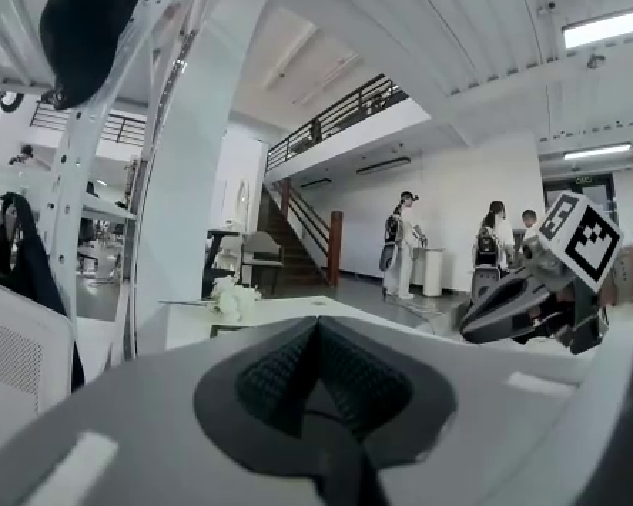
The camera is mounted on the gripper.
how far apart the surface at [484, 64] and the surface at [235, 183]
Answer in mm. 3673 mm
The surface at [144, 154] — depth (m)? 0.590 m
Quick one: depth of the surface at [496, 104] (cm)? 182.4 cm
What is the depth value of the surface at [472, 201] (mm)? 2942 mm
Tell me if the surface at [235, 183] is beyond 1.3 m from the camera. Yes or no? yes
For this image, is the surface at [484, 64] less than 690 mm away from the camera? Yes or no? no
